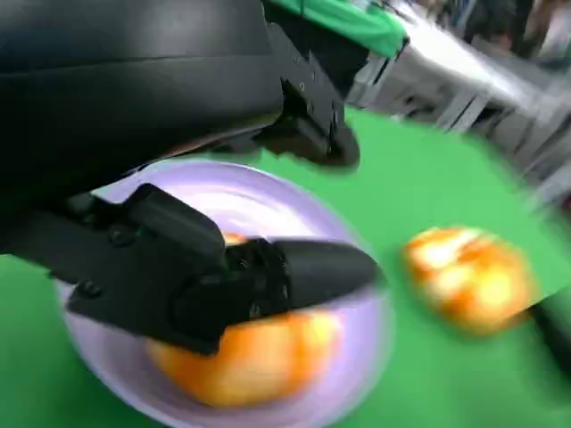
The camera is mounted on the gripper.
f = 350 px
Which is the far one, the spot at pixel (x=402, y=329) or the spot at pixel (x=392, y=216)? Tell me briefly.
The spot at pixel (x=392, y=216) sits farther back.
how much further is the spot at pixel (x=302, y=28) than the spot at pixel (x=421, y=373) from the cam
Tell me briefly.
Close to 537 millimeters.
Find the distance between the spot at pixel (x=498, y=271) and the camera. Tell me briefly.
The spot at pixel (x=498, y=271) sits about 290 millimeters away.
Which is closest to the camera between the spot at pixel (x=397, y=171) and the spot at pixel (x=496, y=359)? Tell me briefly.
The closer one is the spot at pixel (x=496, y=359).
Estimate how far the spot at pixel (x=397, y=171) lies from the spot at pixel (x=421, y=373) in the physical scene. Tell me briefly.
It comes to 291 millimeters.
